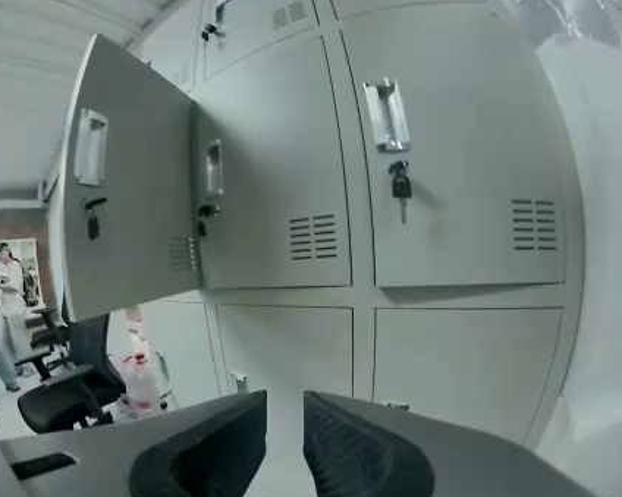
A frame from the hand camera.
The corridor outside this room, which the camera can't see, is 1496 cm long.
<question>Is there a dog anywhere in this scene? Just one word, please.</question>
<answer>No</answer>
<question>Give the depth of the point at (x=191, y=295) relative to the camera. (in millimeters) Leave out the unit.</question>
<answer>417</answer>
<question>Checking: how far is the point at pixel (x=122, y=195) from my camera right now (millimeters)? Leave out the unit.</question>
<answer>249</answer>
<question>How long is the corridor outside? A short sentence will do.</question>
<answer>The corridor outside is 1496 cm long.</answer>
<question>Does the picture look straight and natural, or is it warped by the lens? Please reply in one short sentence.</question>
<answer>The picture is visibly warped by a wide-angle lens, with straight edges bending near the sides.</answer>
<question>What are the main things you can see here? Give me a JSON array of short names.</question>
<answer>["grey metal lockers", "locker handles", "keys", "black office chair", "person", "plastic jug", "gripper fingers"]</answer>
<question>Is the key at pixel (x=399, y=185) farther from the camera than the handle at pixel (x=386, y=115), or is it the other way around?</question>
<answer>handle</answer>
